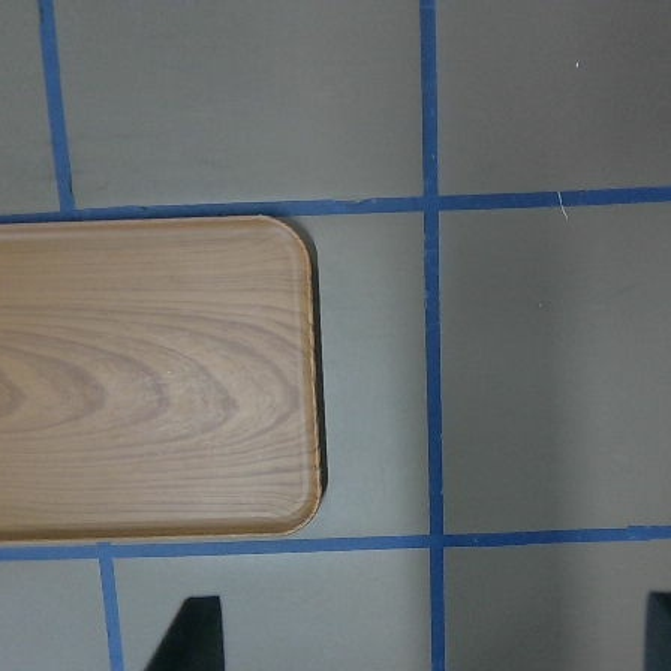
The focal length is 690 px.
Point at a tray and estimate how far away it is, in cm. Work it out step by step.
Position in the image: (104, 381)
Edge pixels: (99, 223), (108, 537)
Apparent size = √((108 - 99)² + (537 - 223)²) = 314 px
Actual size ≈ 22.3 cm
Depth = focal length × actual size / apparent size = 690 × 22.3 / 314 = 49.0 cm
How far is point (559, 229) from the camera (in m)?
0.46
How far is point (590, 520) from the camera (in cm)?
49.9
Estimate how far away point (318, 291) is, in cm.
47.0
